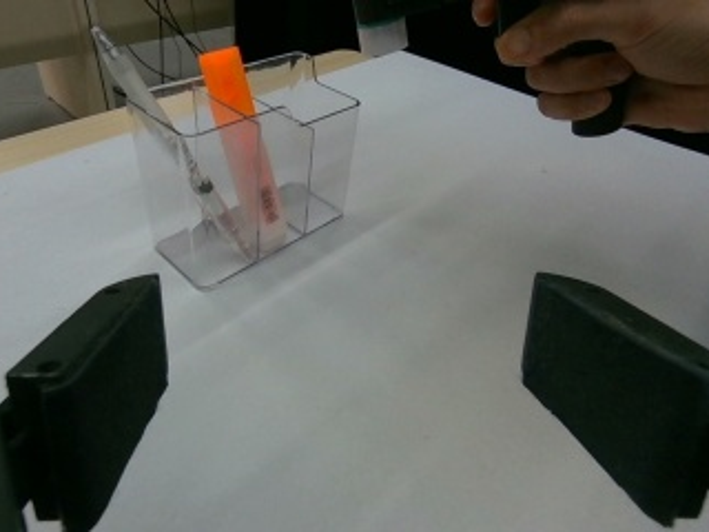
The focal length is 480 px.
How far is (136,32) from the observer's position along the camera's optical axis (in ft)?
5.191

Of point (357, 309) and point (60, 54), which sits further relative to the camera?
point (60, 54)

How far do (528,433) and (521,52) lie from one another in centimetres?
18.0

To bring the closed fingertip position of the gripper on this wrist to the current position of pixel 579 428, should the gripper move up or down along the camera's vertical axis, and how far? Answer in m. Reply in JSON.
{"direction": "down", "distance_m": 0.021}

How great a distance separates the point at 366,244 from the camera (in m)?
0.331

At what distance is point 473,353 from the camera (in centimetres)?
27.0

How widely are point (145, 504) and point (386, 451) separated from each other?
0.105 metres

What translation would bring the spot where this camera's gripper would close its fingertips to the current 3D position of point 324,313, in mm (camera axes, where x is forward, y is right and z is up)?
(164, -16, -20)

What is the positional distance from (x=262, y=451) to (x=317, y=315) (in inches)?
3.42

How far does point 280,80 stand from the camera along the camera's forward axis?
1.019 feet

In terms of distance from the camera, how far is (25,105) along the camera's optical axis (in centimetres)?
186.9

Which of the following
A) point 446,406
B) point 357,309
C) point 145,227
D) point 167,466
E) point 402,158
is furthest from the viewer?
point 402,158

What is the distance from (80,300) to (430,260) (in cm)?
21.8

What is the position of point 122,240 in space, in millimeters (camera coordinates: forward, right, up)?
(303, -152, 17)

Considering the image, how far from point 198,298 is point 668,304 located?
0.294m

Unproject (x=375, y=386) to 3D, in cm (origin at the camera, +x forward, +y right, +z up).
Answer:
(24.4, 1.0, -6.1)

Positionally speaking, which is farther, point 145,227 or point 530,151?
point 530,151

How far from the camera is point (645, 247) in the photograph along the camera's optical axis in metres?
0.370

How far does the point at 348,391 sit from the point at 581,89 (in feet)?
0.631

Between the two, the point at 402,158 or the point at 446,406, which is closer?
the point at 446,406

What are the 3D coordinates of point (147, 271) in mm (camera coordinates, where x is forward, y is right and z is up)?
(285, -128, -3)

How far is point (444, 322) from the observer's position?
0.285 meters

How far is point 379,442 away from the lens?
22.2 cm

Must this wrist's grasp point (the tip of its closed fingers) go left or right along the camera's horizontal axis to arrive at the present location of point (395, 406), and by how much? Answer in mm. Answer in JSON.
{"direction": "right", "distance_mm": 21}

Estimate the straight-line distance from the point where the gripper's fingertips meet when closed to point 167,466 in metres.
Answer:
0.139

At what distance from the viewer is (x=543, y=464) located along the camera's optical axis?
0.739ft

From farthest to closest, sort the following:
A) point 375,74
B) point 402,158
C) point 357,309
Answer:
point 375,74 → point 402,158 → point 357,309
